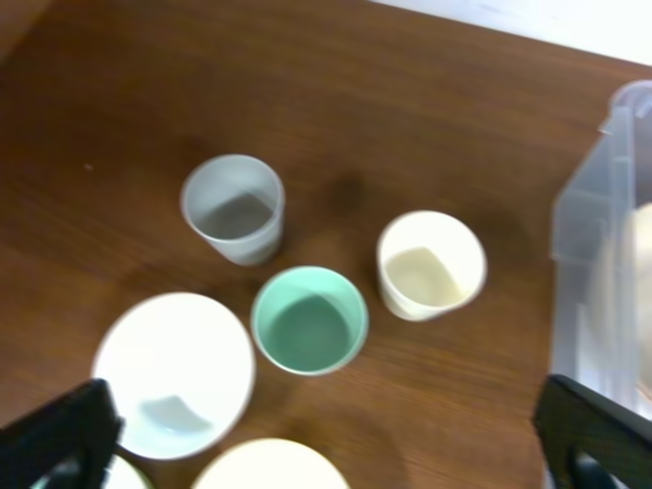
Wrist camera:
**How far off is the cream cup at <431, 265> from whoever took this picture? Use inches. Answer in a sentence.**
It's 15.5 inches away.

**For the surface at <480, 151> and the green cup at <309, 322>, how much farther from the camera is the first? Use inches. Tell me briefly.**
Roughly 3.0 inches farther from the camera.

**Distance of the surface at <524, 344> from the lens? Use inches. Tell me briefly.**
About 15.0 inches.

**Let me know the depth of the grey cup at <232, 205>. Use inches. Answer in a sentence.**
I'd estimate 16.0 inches.

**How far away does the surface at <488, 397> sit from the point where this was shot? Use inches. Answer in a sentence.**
That's 14.4 inches.

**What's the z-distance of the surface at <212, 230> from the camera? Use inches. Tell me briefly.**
Approximately 15.6 inches.

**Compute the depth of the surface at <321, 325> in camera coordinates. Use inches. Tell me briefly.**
15.1 inches.

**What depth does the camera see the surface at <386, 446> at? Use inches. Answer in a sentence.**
I'd say 13.9 inches.

